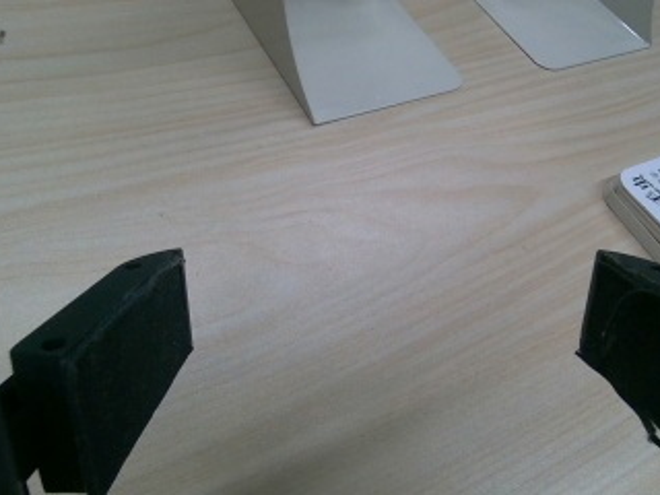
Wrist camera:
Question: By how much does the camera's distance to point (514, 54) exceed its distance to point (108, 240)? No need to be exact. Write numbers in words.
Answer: Nine centimetres

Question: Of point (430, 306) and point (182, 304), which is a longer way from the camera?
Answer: Point (430, 306)

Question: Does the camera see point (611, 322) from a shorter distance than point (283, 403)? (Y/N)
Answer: Y

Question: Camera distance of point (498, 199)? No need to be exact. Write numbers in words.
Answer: Eighteen centimetres

